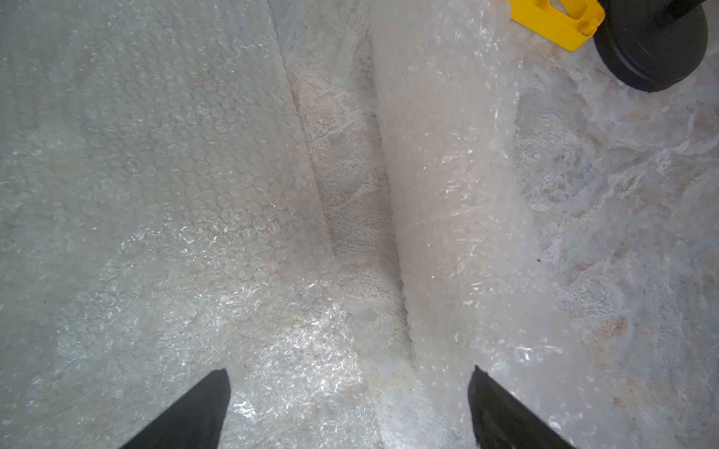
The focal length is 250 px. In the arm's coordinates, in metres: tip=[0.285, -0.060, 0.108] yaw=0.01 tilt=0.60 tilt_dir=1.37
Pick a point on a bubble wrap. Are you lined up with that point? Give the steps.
Bubble wrap: at (155, 175)
Going straight down, the gripper lands at: (335, 317)
Offset right in the picture ≈ -0.128 m
Offset up in the picture ≈ 0.095 m
Picture right, in the arm's axes = (cos(yaw), sin(yaw)) = (cos(0.01), sin(0.01)) = (1.000, 0.010)
Picture up, in the arm's axes = (-sin(yaw), cos(yaw)) = (-0.010, 1.000)
Move = offset right × picture right + offset up × picture up = -0.128 × (1.000, 0.010) + 0.095 × (-0.010, 1.000) = (-0.129, 0.094) m
Goal = tip + move = (0.285, -0.060) + (-0.129, 0.094) = (0.156, 0.034) m
Distance to move = √((-0.129)² + 0.094²) = 0.160 m
Lined up (within 0.02 m)? 0.160 ≥ 0.02, so no
